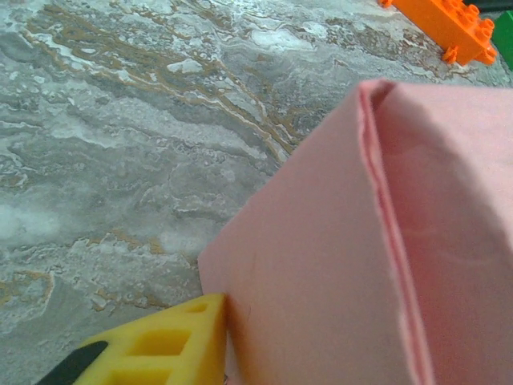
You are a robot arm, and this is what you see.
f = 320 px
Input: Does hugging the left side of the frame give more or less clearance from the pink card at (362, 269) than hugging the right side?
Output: more
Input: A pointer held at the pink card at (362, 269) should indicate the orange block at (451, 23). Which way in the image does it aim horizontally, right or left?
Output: right
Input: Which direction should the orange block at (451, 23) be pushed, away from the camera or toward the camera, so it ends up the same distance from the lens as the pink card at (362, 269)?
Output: toward the camera
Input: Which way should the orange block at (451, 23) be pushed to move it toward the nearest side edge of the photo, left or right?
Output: right
